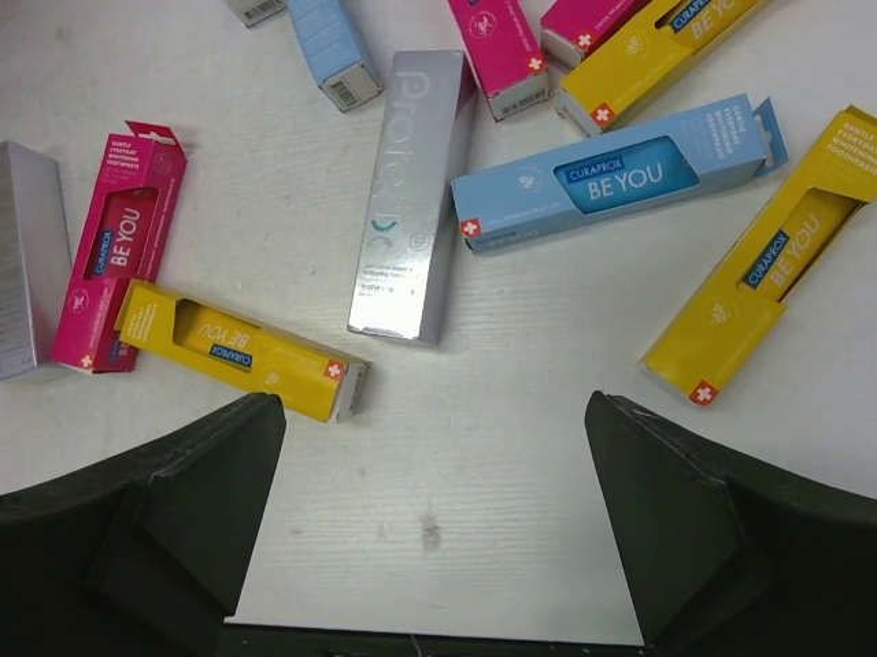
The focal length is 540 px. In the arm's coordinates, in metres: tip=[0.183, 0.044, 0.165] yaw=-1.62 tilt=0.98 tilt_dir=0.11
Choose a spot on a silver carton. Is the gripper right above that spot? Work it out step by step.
Silver carton: pixel (409, 236)
Where the gripper would land: (495, 385)
Gap right in the image ≈ -0.043 m
Gap up in the image ≈ 0.082 m
Image right, in the arm's axes = (cos(yaw), sin(yaw)) = (cos(-1.62), sin(-1.62)) = (-0.049, -0.999)
Image up, in the arm's axes = (-sin(yaw), cos(yaw)) = (0.999, -0.049)
Move = gap right × image right + gap up × image up = -0.043 × (-0.049, -0.999) + 0.082 × (0.999, -0.049) = (0.084, 0.039) m
Goal = tip + move = (0.183, 0.044) + (0.084, 0.039) = (0.267, 0.083) m
Length of the move = √(0.084² + 0.039²) = 0.093 m
Lined up (within 0.02 m)? 0.093 ≥ 0.02, so no
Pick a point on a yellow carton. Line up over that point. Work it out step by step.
Yellow carton: pixel (729, 315)
Where the gripper would land: (495, 385)
Gap right in the image ≈ 0.116 m
Gap up in the image ≈ 0.035 m
Image right, in the arm's axes = (cos(yaw), sin(yaw)) = (cos(-1.62), sin(-1.62)) = (-0.049, -0.999)
Image up, in the arm's axes = (-sin(yaw), cos(yaw)) = (0.999, -0.049)
Move = gap right × image right + gap up × image up = 0.116 × (-0.049, -0.999) + 0.035 × (0.999, -0.049) = (0.029, -0.118) m
Goal = tip + move = (0.183, 0.044) + (0.029, -0.118) = (0.212, -0.074) m
Length of the move = √(0.029² + (-0.118)²) = 0.122 m
Lined up to begin with (within 0.02 m)? 0.122 ≥ 0.02, so no
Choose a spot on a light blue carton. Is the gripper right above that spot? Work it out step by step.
Light blue carton: pixel (707, 149)
Where the gripper would land: (495, 385)
Gap right in the image ≈ 0.112 m
Gap up in the image ≈ 0.120 m
Image right, in the arm's axes = (cos(yaw), sin(yaw)) = (cos(-1.62), sin(-1.62)) = (-0.049, -0.999)
Image up, in the arm's axes = (-sin(yaw), cos(yaw)) = (0.999, -0.049)
Move = gap right × image right + gap up × image up = 0.112 × (-0.049, -0.999) + 0.120 × (0.999, -0.049) = (0.114, -0.118) m
Goal = tip + move = (0.183, 0.044) + (0.114, -0.118) = (0.297, -0.074) m
Length of the move = √(0.114² + (-0.118)²) = 0.164 m
Lined up (within 0.02 m)? 0.164 ≥ 0.02, so no
